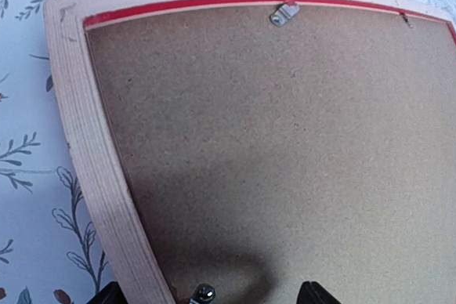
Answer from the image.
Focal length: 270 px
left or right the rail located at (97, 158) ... left
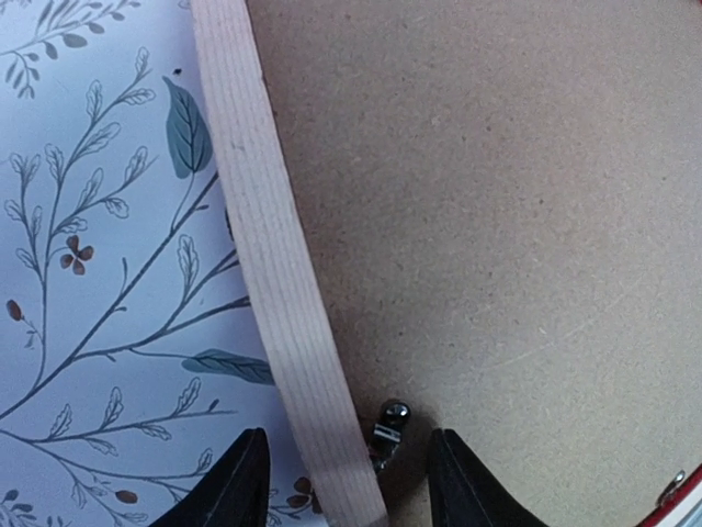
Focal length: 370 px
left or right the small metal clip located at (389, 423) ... right
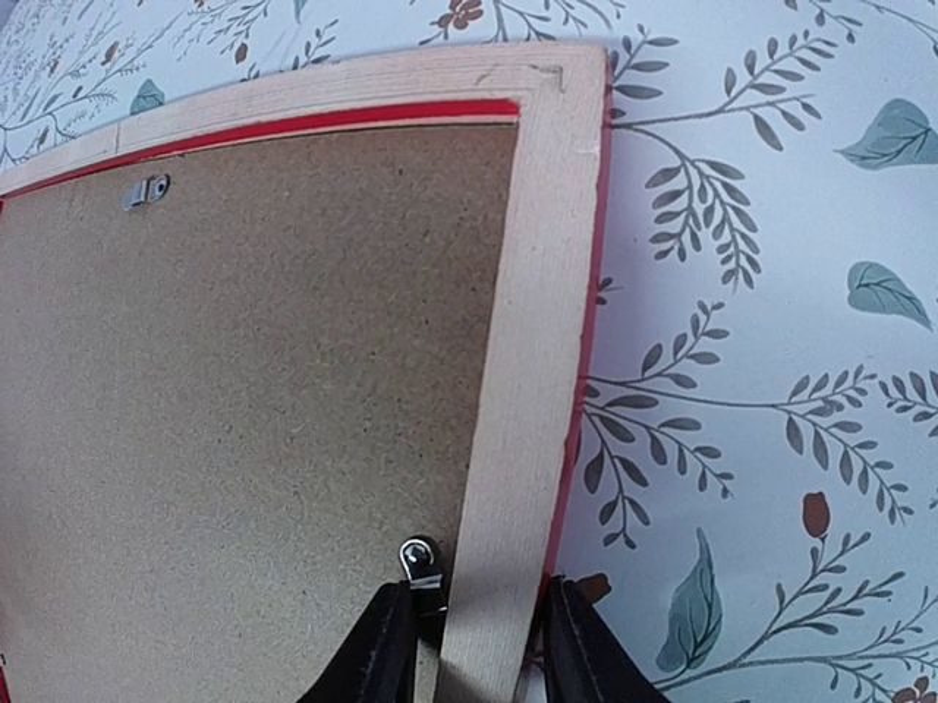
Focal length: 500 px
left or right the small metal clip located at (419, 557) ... left
